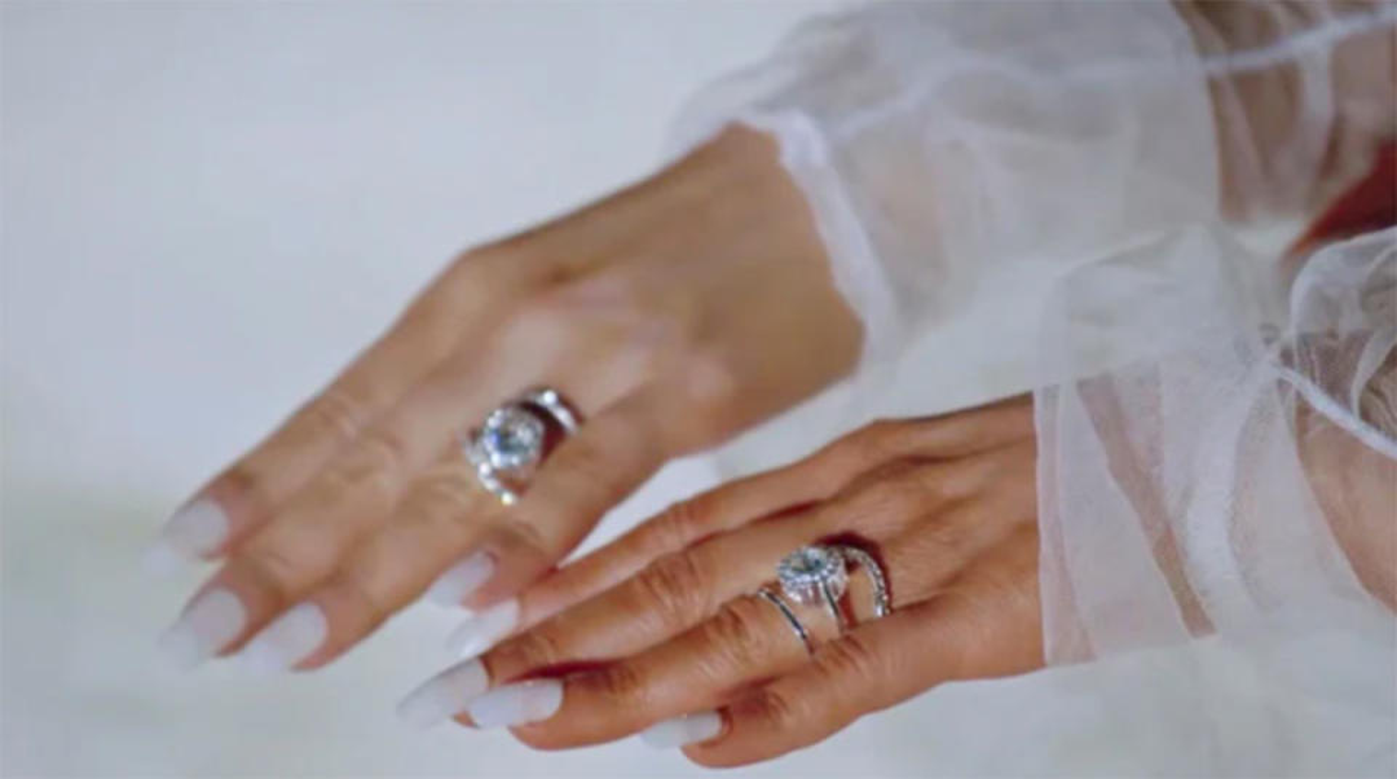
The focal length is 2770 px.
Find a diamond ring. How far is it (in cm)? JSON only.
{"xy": [517, 440], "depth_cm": 65.0}
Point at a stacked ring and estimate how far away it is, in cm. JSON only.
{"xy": [824, 584], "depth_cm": 61.3}
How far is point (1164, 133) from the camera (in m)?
0.71
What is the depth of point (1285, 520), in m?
0.57
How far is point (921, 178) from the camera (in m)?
0.70
